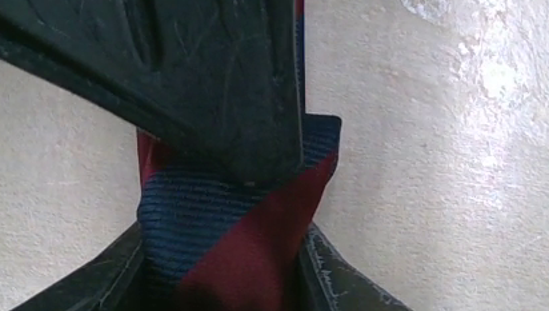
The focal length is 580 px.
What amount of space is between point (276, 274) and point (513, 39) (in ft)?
0.317

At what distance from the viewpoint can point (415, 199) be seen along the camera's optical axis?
158mm

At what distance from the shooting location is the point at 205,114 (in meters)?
0.099

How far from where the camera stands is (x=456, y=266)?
0.517ft

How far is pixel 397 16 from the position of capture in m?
0.160

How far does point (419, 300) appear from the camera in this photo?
158 millimetres

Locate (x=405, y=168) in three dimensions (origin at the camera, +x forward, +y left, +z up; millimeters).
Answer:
(159, -36, -4)

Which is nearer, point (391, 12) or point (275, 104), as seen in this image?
point (275, 104)

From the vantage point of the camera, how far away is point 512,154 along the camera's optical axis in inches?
6.23

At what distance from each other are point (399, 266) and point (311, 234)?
44mm

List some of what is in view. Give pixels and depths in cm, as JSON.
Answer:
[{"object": "small roll", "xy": [227, 267], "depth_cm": 11.3}]

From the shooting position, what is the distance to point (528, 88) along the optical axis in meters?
0.159

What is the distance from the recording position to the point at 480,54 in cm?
15.9

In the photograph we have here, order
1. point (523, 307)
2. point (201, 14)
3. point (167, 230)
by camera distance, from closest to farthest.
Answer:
1. point (201, 14)
2. point (167, 230)
3. point (523, 307)

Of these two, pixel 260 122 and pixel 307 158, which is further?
pixel 307 158

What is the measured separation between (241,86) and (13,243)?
3.90 inches

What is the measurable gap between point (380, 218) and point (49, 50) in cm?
10.1

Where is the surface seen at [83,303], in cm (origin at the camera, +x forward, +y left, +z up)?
(8.6, 2.9, -2.2)
